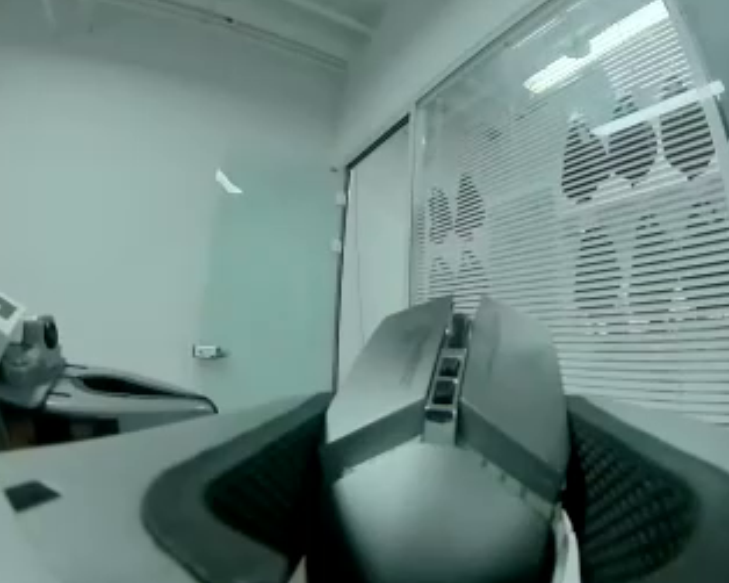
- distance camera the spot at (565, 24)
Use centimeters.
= 77.0
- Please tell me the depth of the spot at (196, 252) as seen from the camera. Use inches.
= 80.5
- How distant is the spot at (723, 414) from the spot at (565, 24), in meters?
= 1.168
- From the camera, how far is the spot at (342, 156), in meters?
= 2.213
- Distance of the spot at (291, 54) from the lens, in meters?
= 2.287
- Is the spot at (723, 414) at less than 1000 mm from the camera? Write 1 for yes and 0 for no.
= 1
